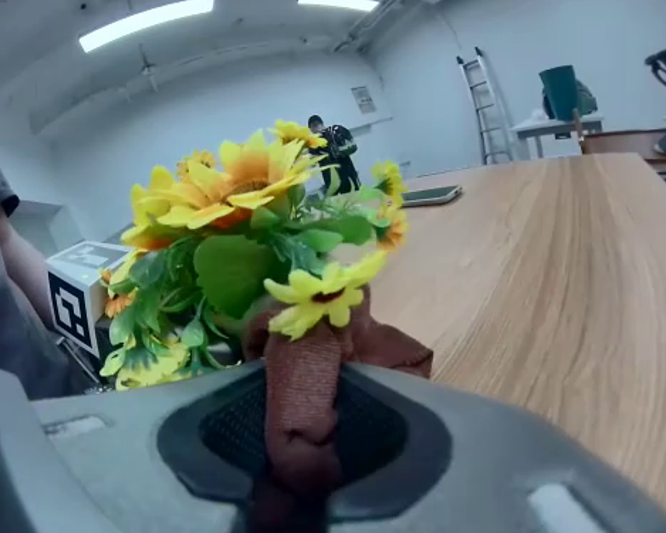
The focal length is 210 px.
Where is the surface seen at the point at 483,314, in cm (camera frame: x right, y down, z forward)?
(11.0, 3.6, 14.1)

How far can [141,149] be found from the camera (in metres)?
1.927

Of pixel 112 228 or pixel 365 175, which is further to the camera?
pixel 365 175

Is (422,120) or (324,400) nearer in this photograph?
(324,400)

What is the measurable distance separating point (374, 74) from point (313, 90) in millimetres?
1558

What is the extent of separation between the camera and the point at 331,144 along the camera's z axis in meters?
2.392

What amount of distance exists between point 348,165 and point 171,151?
7.888 feet

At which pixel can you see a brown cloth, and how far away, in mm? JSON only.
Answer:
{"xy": [306, 365], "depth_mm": 78}

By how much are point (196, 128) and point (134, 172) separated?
1037 mm

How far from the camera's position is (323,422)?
79 mm

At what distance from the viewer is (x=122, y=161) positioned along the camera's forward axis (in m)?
1.834

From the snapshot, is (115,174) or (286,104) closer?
(115,174)

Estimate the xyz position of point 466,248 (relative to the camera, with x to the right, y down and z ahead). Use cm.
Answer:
(15.0, -1.9, 22.3)

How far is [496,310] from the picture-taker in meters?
0.138

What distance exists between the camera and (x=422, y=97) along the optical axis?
3115 millimetres

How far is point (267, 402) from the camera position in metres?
0.078

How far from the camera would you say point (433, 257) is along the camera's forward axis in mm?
235

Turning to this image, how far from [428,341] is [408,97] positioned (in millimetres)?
4705

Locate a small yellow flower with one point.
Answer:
[321,289]
